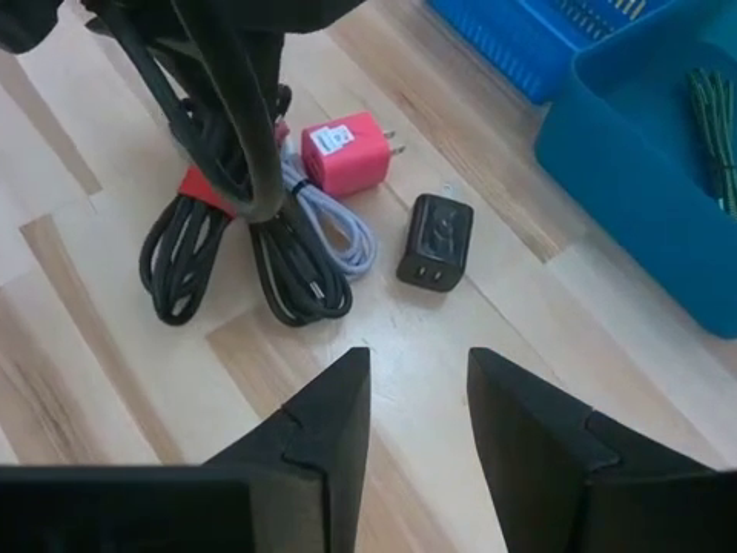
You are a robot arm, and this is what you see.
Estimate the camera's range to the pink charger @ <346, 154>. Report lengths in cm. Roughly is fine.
In camera coordinates, the pink charger @ <346, 154> has a depth of 26 cm.
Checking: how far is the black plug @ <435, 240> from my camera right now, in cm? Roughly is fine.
From the lens, the black plug @ <435, 240> is about 25 cm away.
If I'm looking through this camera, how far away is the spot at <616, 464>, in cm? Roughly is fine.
The distance between the lens and the spot at <616, 464> is 6 cm.
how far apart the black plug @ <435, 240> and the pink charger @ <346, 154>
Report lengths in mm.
The black plug @ <435, 240> and the pink charger @ <346, 154> sit about 65 mm from each other.
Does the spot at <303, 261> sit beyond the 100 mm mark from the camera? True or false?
true
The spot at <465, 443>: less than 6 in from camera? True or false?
false
